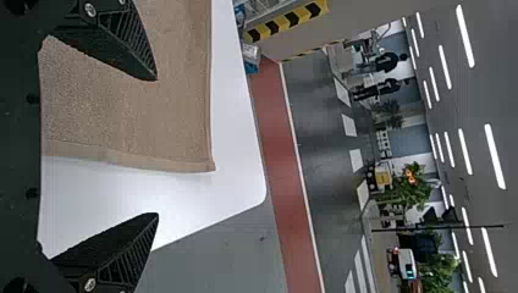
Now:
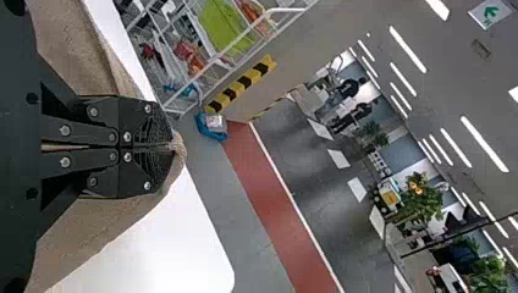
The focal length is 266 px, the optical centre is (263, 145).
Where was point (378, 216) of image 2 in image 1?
[364, 190]
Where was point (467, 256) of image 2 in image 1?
[428, 248]
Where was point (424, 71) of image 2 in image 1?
[471, 65]
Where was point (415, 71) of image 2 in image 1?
[462, 63]
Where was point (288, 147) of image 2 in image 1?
[308, 99]
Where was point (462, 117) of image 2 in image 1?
[486, 125]
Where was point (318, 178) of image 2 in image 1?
[324, 138]
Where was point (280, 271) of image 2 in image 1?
[268, 206]
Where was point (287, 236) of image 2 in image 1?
[283, 179]
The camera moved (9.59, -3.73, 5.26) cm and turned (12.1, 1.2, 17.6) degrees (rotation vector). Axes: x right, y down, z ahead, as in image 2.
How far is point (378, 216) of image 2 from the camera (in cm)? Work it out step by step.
Same point in image 1: (364, 190)
Lens distortion: small
Corrected for the turn = (364, 190) rotated by (-12.1, -1.2, -17.6) degrees = (380, 215)
Parallax in x = 380 - 378 = 2 px, too small to triangulate
Depth by eye ≈ 708.1 cm
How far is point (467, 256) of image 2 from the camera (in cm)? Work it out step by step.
Same point in image 1: (428, 248)
Lens distortion: small
Corrected for the turn = (428, 248) rotated by (-12.1, -1.2, -17.6) degrees = (469, 255)
Parallax in x = 469 - 467 = 2 px, too small to triangulate
Depth by eye ≈ 963.5 cm
